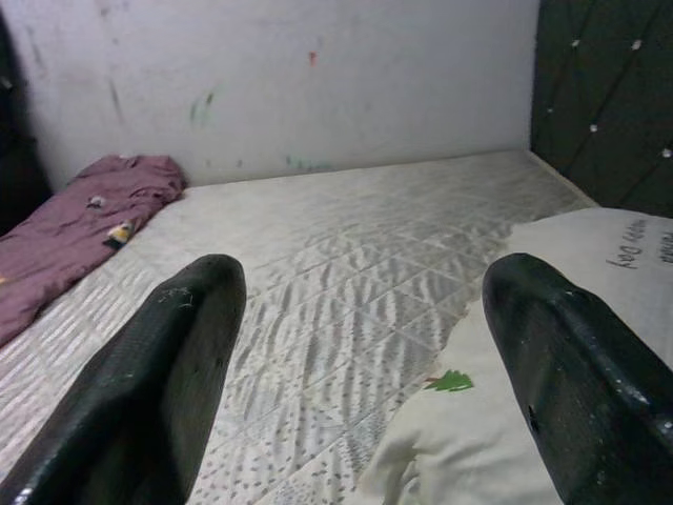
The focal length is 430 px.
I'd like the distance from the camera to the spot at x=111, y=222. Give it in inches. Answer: It's roughly 50.9 in from the lens.
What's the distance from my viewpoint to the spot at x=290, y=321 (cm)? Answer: Looks like 77.8 cm.
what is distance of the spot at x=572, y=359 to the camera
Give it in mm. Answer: Roughly 66 mm from the viewpoint.
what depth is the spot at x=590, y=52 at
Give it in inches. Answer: Looks like 38.7 in.
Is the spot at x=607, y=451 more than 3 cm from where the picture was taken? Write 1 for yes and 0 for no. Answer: 1
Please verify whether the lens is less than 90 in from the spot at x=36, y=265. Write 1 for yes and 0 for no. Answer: 1
